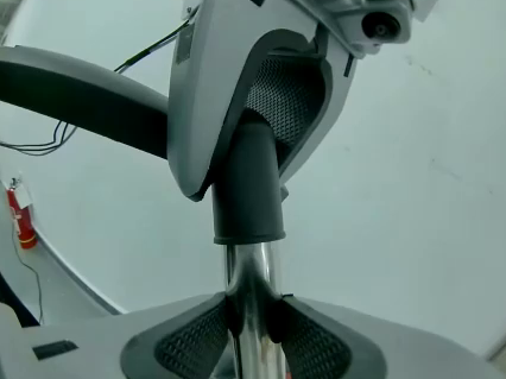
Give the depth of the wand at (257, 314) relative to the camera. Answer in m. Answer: Approx. 0.075m.
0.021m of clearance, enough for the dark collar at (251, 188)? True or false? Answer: False.
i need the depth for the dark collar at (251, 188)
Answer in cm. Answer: Approx. 10.5cm.
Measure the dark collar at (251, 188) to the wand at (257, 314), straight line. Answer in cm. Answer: Approx. 6.7cm.
